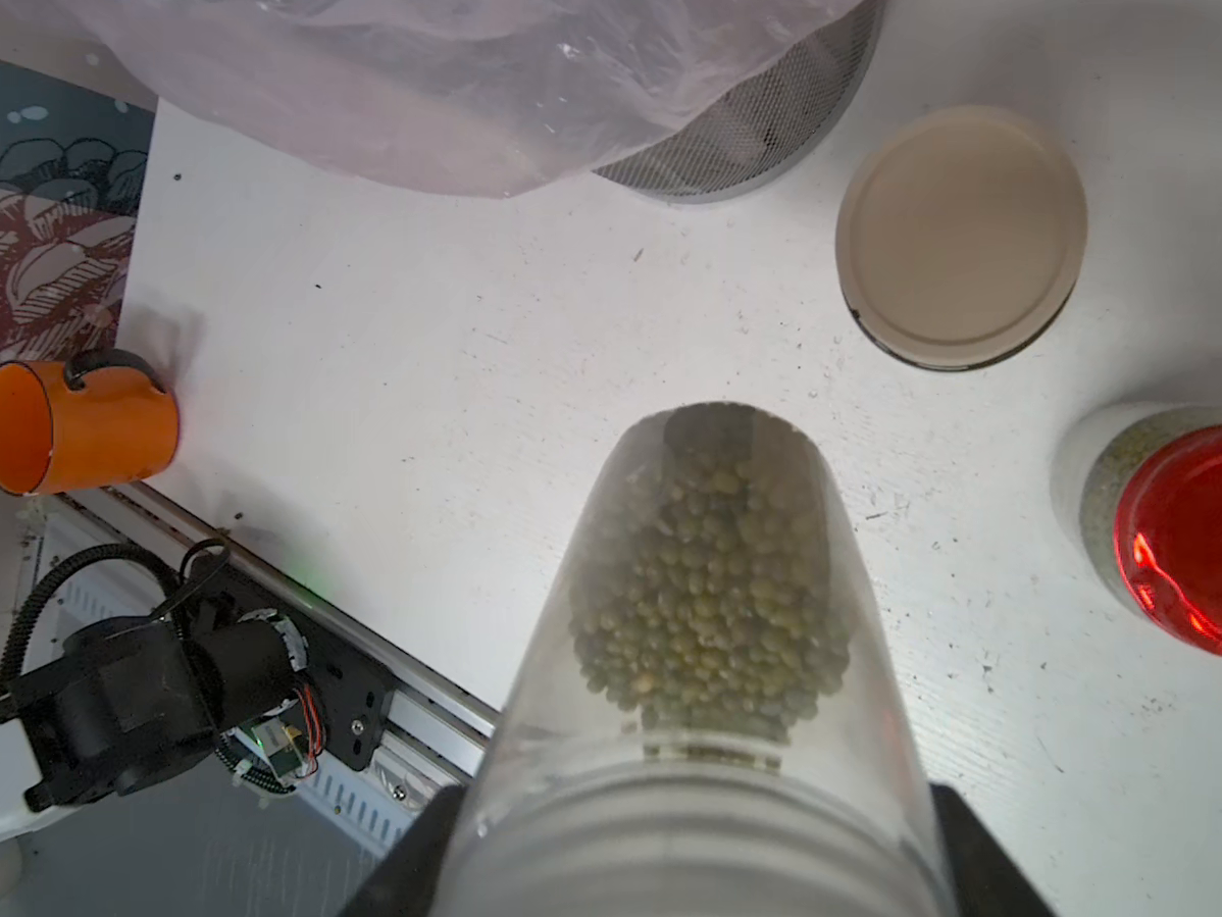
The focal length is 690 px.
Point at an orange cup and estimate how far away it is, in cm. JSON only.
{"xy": [77, 428], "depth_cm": 46.7}
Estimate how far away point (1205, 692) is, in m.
0.309
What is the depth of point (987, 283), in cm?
22.8
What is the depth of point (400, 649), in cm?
47.6
